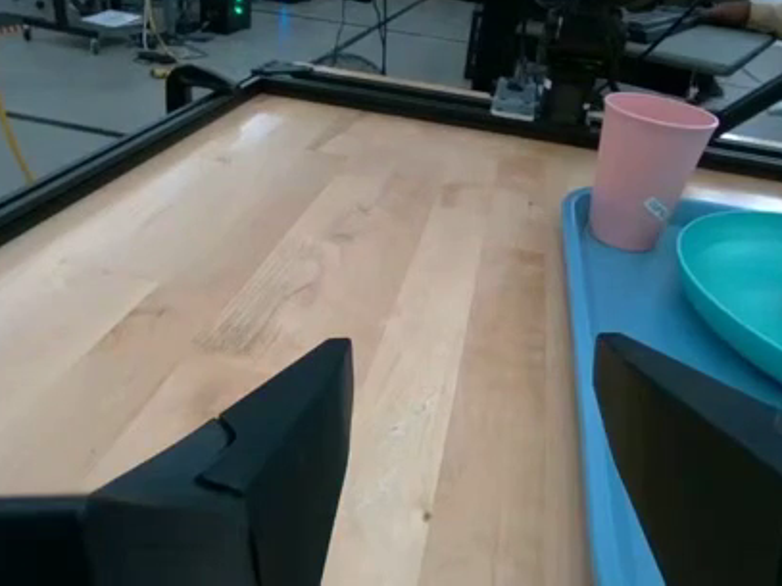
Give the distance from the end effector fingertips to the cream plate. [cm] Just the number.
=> not in the image
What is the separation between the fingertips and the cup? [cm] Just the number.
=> 40.1
